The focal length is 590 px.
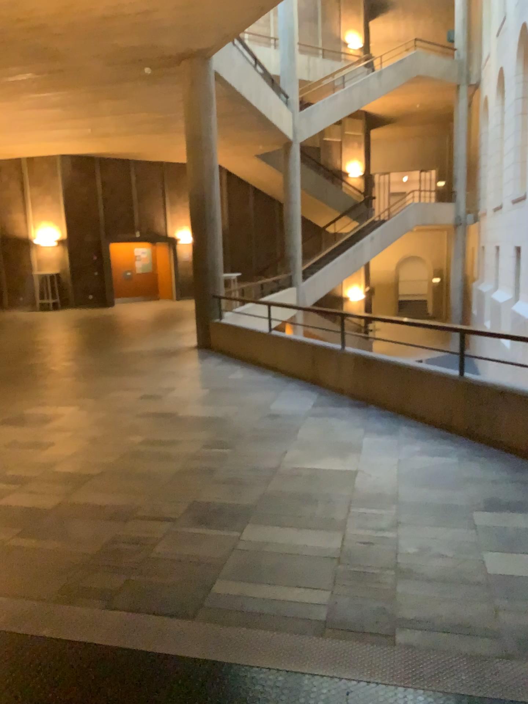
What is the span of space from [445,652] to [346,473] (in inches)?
77.3

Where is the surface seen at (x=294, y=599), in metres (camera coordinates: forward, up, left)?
(2.81, -1.22, -0.15)

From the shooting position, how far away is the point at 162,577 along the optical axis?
302cm

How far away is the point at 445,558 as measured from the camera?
3.13m

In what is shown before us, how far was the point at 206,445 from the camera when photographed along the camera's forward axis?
498 cm

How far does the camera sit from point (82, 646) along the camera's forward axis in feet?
8.17

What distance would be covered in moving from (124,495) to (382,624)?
2.08 meters

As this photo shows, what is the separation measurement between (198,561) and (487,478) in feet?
7.16

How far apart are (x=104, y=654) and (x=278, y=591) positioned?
86 centimetres

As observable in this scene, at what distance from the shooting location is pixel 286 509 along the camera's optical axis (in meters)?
3.79

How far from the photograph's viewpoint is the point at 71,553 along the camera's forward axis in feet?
10.8

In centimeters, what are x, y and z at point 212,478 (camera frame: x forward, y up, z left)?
(433, -99, 37)

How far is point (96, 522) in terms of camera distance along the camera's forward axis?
366 cm

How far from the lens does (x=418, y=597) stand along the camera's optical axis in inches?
110

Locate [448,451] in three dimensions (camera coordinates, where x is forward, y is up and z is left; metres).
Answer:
(4.72, -0.85, -1.48)

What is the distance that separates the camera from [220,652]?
243 cm
